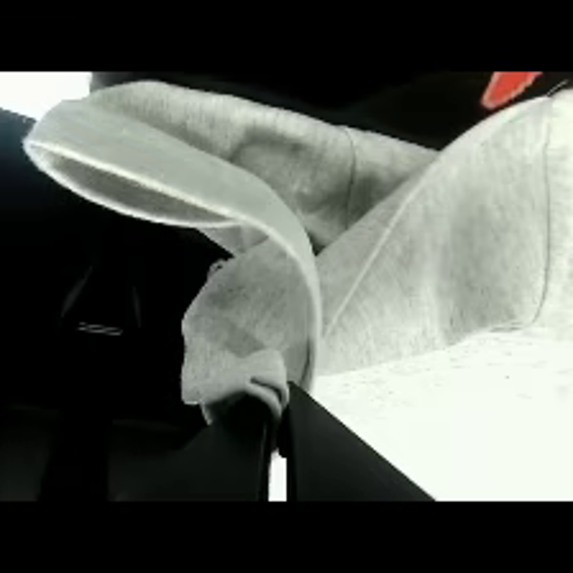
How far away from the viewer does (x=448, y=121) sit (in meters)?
0.251

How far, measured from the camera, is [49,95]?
21.9cm
